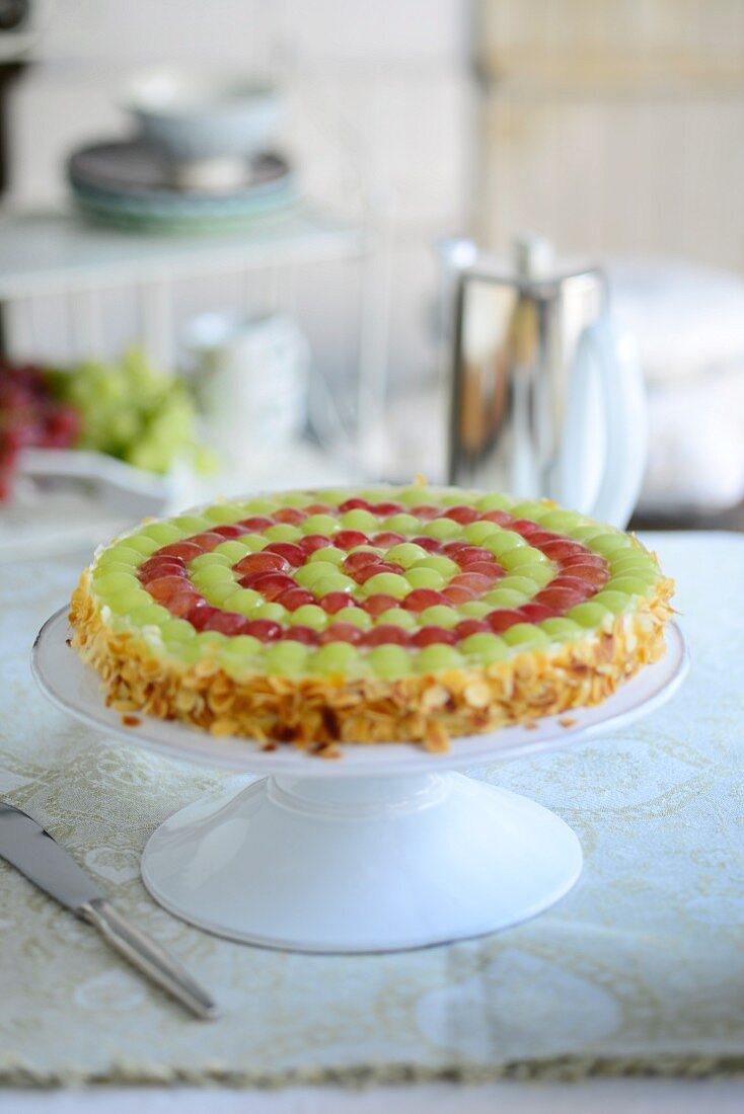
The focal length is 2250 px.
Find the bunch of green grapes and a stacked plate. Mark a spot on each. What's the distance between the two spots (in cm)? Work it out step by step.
Bunch of green grapes: at (132, 411), depth ≈ 188.3 cm
Stacked plate: at (188, 156), depth ≈ 196.0 cm
Gap in the image plane ≈ 23.1 cm
Depth gap = 196.0 - 188.3 = 7.7 cm
Distance = √(gap in the image plane² + depth gap²) = √(23.1² + 7.7²) = 24.3 cm
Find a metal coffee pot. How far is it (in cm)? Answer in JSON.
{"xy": [543, 383], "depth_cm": 146.8}
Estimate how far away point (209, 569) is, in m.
1.04
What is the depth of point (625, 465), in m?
1.26
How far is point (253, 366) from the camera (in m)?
2.14
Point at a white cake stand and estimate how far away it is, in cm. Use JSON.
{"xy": [354, 824], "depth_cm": 102.3}
